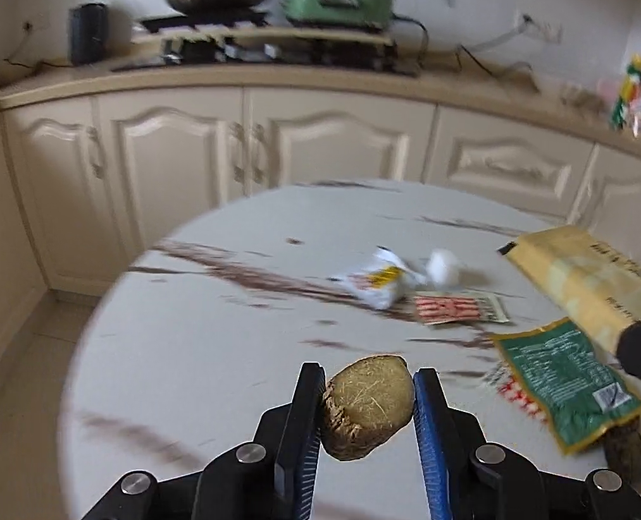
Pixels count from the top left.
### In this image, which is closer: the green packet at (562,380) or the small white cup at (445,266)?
green packet

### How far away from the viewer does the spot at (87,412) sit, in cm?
24.0

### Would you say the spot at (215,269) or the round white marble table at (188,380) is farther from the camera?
spot at (215,269)

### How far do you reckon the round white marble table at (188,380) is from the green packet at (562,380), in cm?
28.4

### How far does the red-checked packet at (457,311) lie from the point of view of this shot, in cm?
34.7

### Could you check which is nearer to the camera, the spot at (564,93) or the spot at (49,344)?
spot at (564,93)

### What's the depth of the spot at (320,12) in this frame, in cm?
80.0

